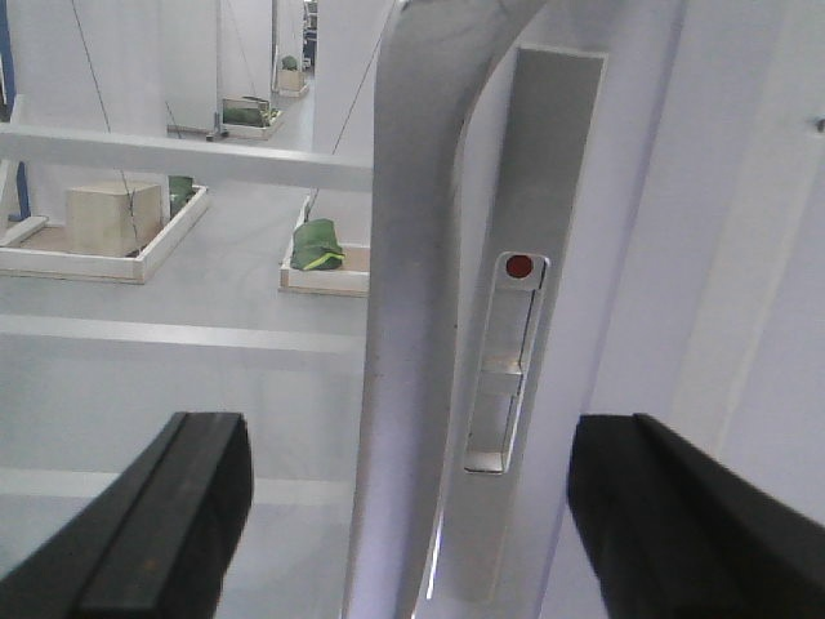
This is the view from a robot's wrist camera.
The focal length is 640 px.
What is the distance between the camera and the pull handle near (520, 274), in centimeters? 20.8 cm
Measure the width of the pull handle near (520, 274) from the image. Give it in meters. 0.017 m
